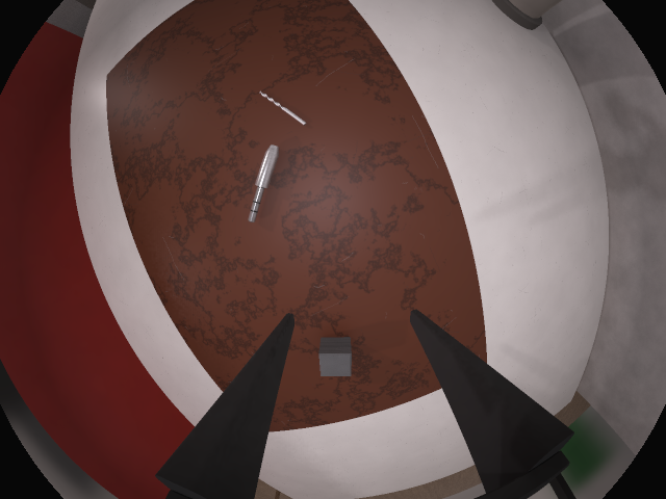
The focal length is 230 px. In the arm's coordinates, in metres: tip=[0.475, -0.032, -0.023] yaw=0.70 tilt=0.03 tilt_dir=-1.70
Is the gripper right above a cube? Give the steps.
Cube: at (335, 357)
Where the gripper would land: (348, 278)
Gap right in the image ≈ -0.011 m
Gap up in the image ≈ -0.063 m
Image right, in the arm's axes = (cos(yaw), sin(yaw)) = (cos(0.70), sin(0.70)) = (0.765, 0.644)
Image up, in the arm's axes = (-sin(yaw), cos(yaw)) = (-0.644, 0.765)
Move = gap right × image right + gap up × image up = -0.011 × (0.765, 0.644) + (-0.063) × (-0.644, 0.765) = (0.032, -0.055) m
New position = tip + move = (0.475, -0.032) + (0.032, -0.055) = (0.507, -0.087) m
Length of the move = √(0.032² + (-0.055)²) = 0.064 m
Lined up (within 0.02 m)? 0.064 ≥ 0.02, so no
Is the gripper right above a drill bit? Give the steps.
Drill bit: at (284, 108)
Where the gripper would land: (348, 278)
Gap right in the image ≈ -0.050 m
Gap up in the image ≈ 0.145 m
Image right, in the arm's axes = (cos(yaw), sin(yaw)) = (cos(0.70), sin(0.70)) = (0.765, 0.644)
Image up, in the arm's axes = (-sin(yaw), cos(yaw)) = (-0.644, 0.765)
Move = gap right × image right + gap up × image up = -0.050 × (0.765, 0.644) + 0.145 × (-0.644, 0.765) = (-0.132, 0.079) m
New position = tip + move = (0.475, -0.032) + (-0.132, 0.079) = (0.343, 0.047) m
Length of the move = √((-0.132)² + 0.079²) = 0.154 m
Lined up (within 0.02 m)? 0.154 ≥ 0.02, so no
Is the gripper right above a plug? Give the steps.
Plug: at (263, 179)
Where the gripper would land: (348, 278)
Gap right in the image ≈ -0.065 m
Gap up in the image ≈ 0.084 m
Image right, in the arm's axes = (cos(yaw), sin(yaw)) = (cos(0.70), sin(0.70)) = (0.765, 0.644)
Image up, in the arm's axes = (-sin(yaw), cos(yaw)) = (-0.644, 0.765)
Move = gap right × image right + gap up × image up = -0.065 × (0.765, 0.644) + 0.084 × (-0.644, 0.765) = (-0.104, 0.022) m
New position = tip + move = (0.475, -0.032) + (-0.104, 0.022) = (0.371, -0.010) m
Length of the move = √((-0.104)² + 0.022²) = 0.106 m
Lined up (within 0.02 m)? 0.106 ≥ 0.02, so no
